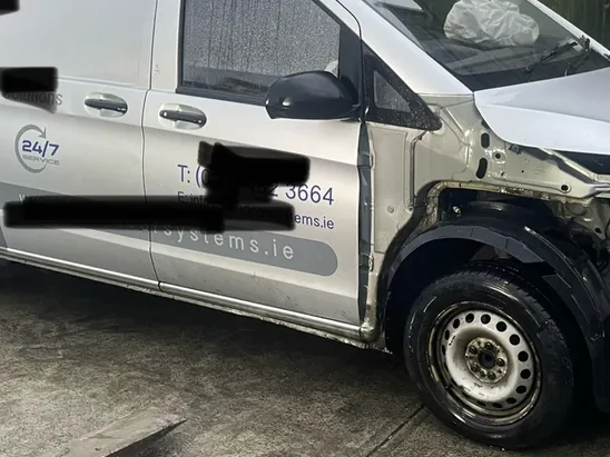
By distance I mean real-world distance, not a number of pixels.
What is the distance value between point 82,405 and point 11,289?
188 centimetres

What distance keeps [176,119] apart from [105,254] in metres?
0.86

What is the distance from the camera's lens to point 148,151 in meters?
4.60

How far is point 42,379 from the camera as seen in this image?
479 centimetres

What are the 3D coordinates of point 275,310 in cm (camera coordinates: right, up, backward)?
(-13, -36, -447)

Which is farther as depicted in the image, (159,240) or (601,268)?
(159,240)

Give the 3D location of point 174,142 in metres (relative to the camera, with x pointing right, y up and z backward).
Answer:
(-0.59, 0.38, -4.50)

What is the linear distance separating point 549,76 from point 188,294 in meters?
1.91

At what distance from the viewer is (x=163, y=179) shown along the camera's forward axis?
457 cm

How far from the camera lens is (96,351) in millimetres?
5132

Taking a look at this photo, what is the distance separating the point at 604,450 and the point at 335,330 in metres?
1.16

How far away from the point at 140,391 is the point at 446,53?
6.66 feet

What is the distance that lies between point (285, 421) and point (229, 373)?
590 mm

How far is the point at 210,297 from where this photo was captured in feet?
15.3

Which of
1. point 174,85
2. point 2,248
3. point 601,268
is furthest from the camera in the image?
point 2,248

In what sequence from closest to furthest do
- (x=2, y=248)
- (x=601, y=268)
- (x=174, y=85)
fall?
(x=601, y=268)
(x=174, y=85)
(x=2, y=248)

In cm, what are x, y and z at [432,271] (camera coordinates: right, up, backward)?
(52, -17, -413)

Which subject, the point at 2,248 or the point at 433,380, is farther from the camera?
the point at 2,248

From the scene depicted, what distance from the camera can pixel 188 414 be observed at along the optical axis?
14.4 ft

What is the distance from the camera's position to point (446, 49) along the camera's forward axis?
410 cm

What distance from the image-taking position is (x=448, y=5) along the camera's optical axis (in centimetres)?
446

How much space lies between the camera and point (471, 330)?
395cm

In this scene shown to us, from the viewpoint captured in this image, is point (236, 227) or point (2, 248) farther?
point (2, 248)
